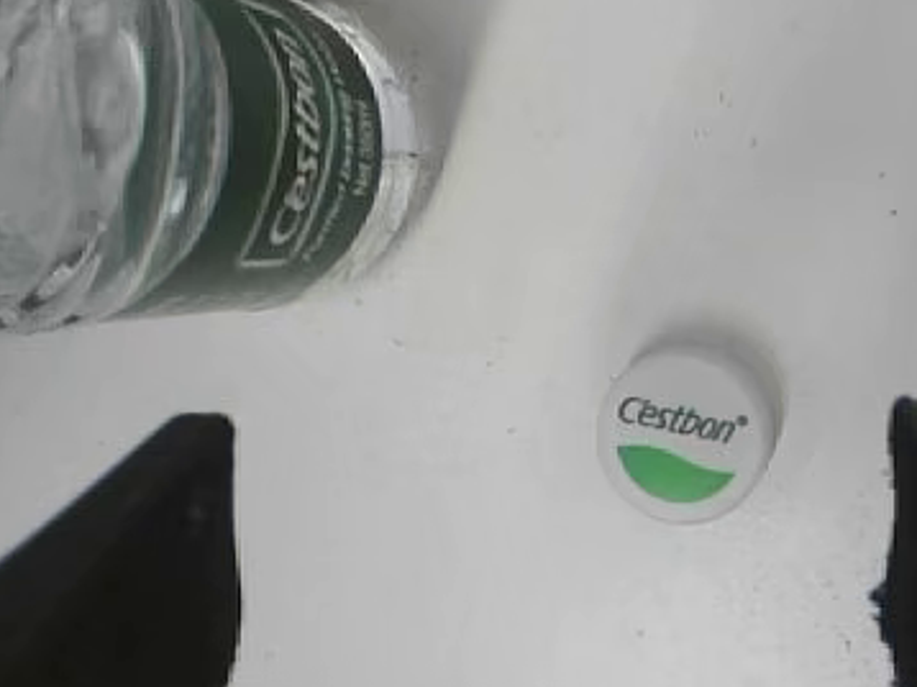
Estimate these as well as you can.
The approach depth from the fingertips to the cap is about 4 in.
Laterally, the cap lies away from the gripper tips by 1 in right.
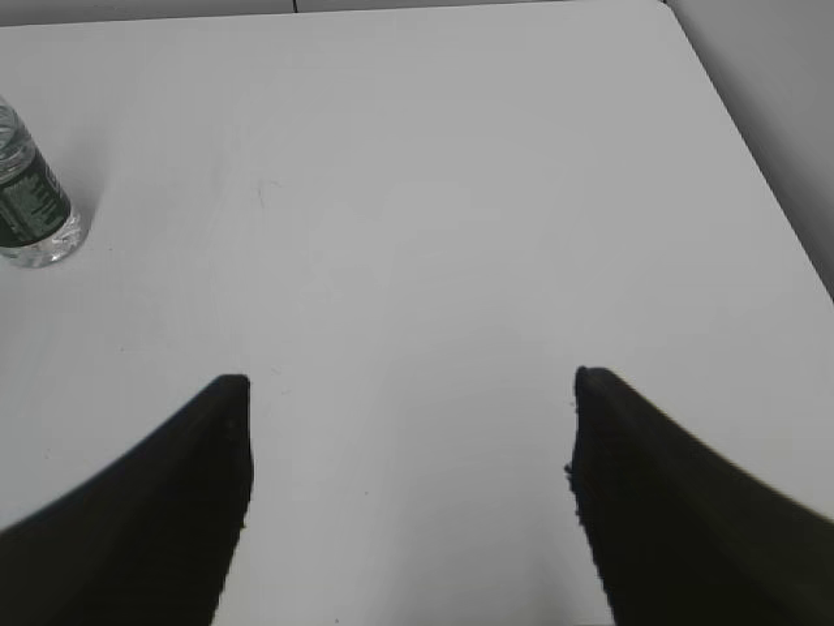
The approach depth from the fingertips to the bottle at pixel <33, 201> is about 12 in.
Laterally, the bottle at pixel <33, 201> lies away from the gripper tips by 9 in left.
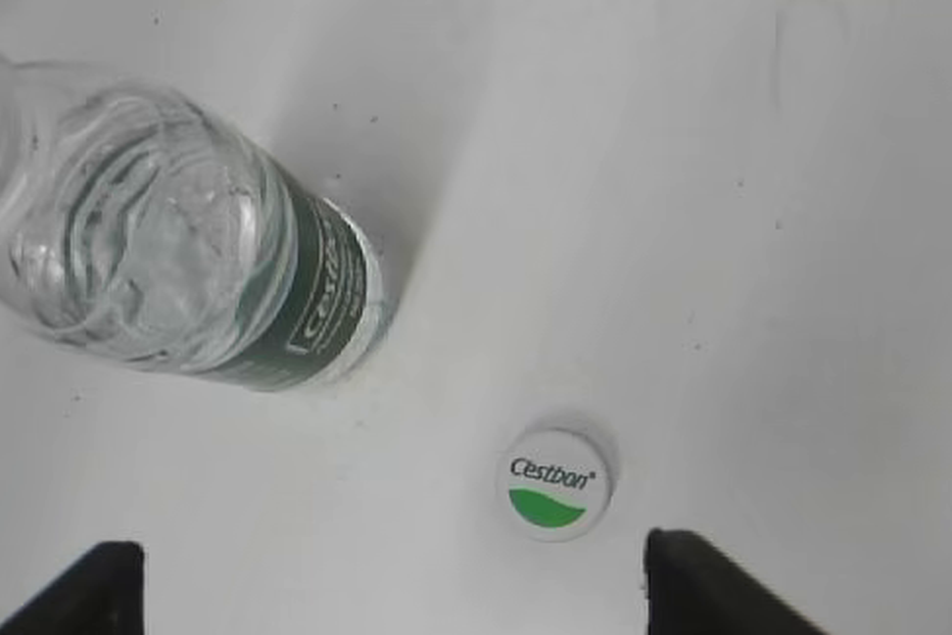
The approach depth from the fingertips to the cap at pixel <557, 487> is about 5 in.
Laterally, the cap at pixel <557, 487> lies away from the gripper tips by 2 in right.
